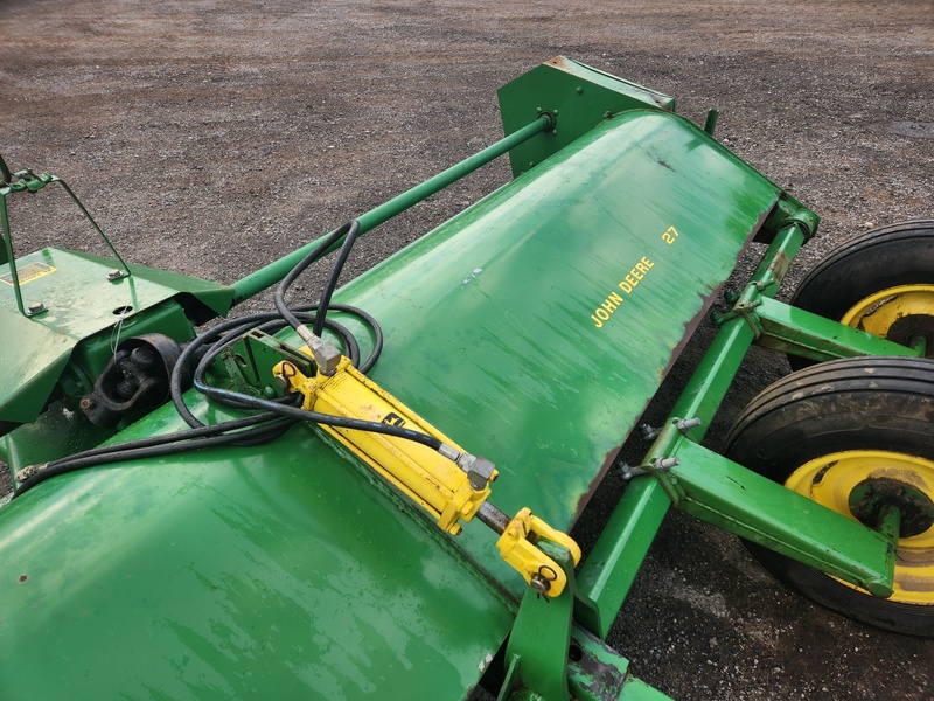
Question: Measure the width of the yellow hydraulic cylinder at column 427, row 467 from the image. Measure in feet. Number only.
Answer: 0.4

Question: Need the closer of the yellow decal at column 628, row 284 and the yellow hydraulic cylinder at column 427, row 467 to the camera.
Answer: yellow hydraulic cylinder

